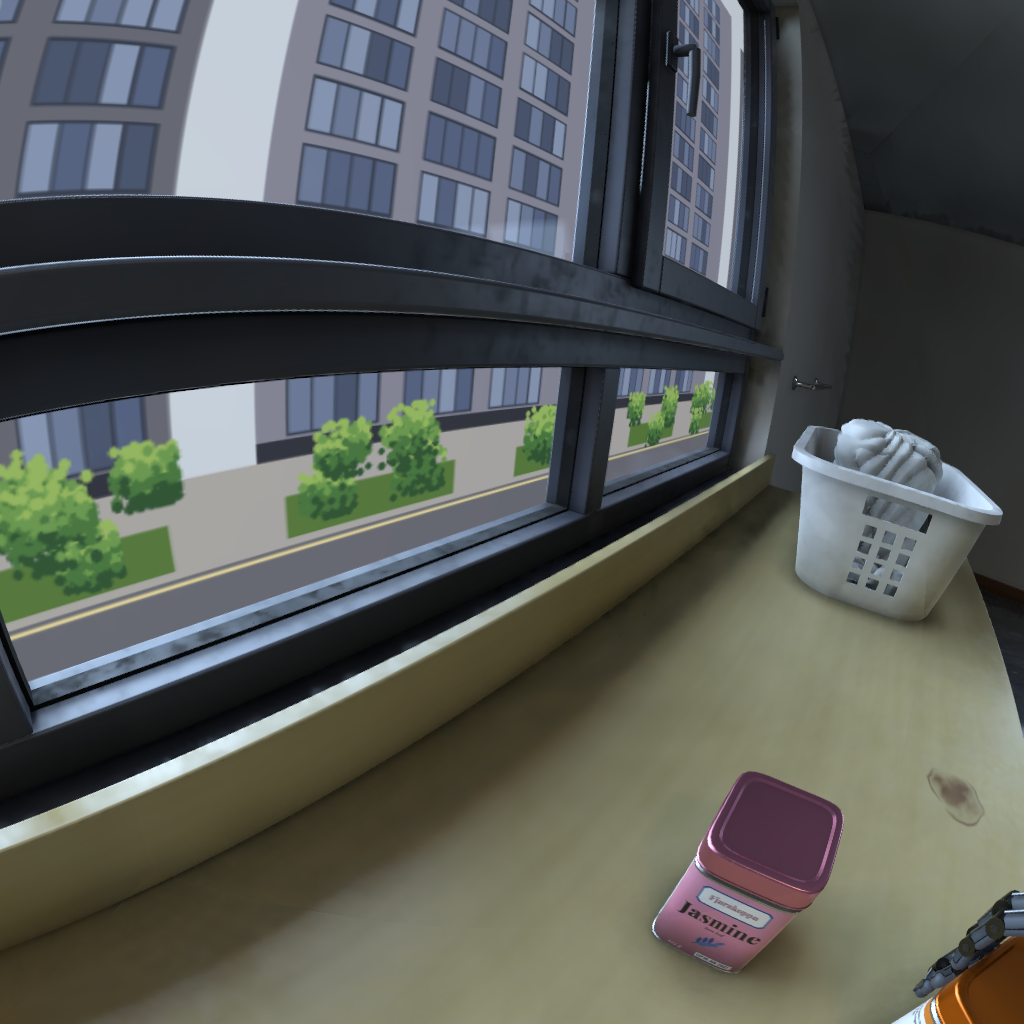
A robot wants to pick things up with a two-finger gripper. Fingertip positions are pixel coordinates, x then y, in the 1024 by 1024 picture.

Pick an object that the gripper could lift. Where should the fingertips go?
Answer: [[680, 861], [819, 899]]

